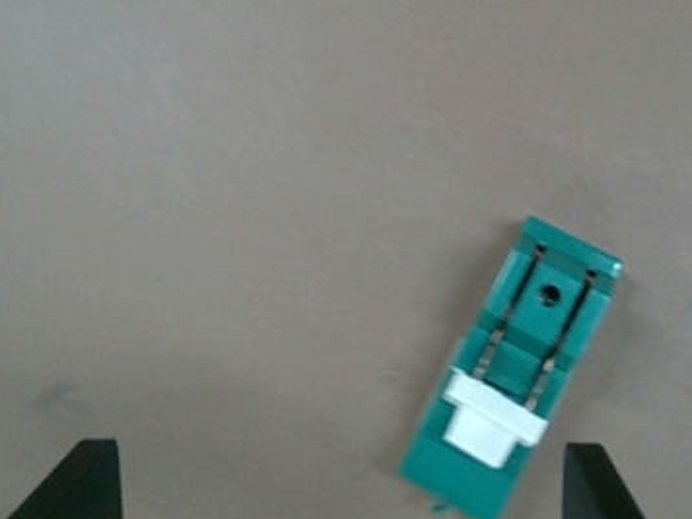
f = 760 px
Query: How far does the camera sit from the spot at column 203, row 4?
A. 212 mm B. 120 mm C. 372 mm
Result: C
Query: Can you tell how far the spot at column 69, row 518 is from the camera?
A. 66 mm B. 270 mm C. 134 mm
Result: C
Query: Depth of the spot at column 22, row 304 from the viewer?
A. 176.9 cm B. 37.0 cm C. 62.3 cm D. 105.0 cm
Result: B
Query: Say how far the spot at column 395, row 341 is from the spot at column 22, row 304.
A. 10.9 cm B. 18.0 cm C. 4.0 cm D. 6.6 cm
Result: B
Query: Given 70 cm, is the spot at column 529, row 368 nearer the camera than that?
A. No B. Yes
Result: B
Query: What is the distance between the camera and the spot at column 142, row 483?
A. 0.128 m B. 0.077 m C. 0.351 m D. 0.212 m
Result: C
